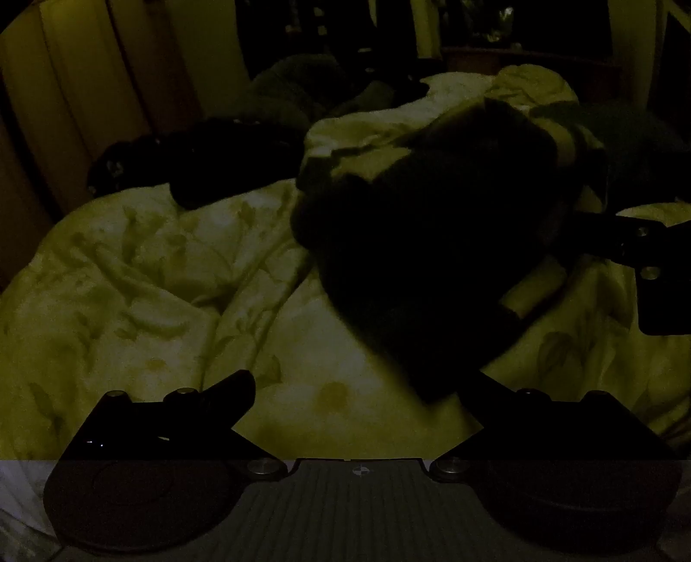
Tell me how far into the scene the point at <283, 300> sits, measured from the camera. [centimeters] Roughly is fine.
28 cm.

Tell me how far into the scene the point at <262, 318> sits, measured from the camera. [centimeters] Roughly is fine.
27 cm.

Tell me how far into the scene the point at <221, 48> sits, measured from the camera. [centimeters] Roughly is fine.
175 cm.

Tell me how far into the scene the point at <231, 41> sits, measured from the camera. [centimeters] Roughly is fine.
171 cm.

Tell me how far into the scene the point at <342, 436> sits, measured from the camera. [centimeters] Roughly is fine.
18 cm.

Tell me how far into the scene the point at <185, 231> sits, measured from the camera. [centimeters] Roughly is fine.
36 cm.

